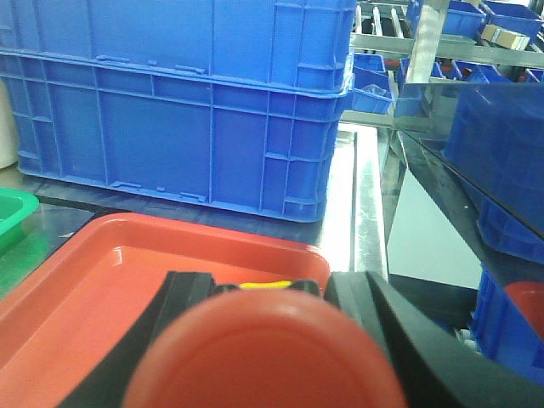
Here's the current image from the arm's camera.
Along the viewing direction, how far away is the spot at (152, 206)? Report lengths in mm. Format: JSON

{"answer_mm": 532}

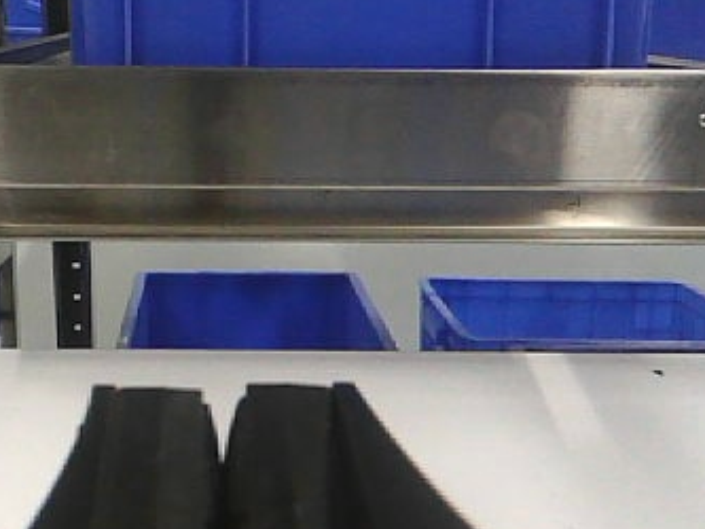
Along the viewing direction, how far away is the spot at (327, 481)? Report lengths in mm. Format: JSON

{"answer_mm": 99}

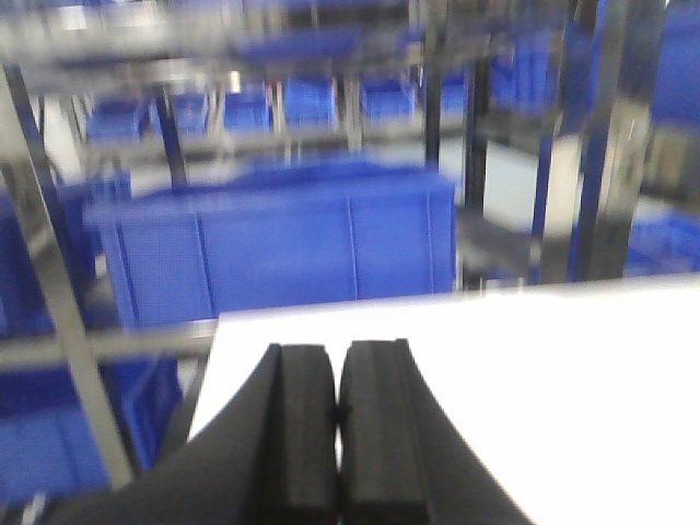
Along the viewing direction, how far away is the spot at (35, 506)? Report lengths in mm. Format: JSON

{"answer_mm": 1003}

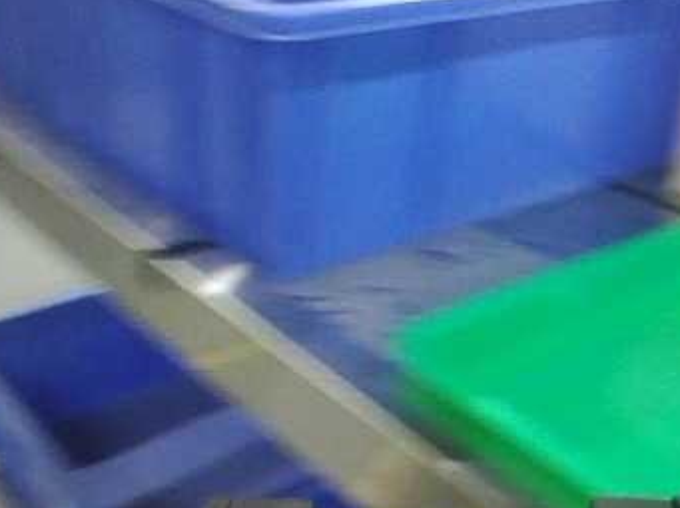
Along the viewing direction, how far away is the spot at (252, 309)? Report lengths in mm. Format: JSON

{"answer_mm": 559}

